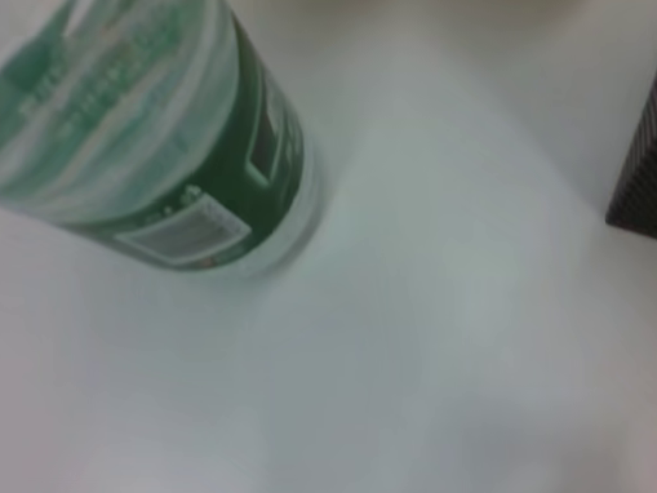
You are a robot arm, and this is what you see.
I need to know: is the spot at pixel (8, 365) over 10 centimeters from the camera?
Yes.
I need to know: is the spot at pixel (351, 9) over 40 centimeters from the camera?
No.
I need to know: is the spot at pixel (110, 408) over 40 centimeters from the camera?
No.
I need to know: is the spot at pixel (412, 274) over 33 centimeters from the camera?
No.
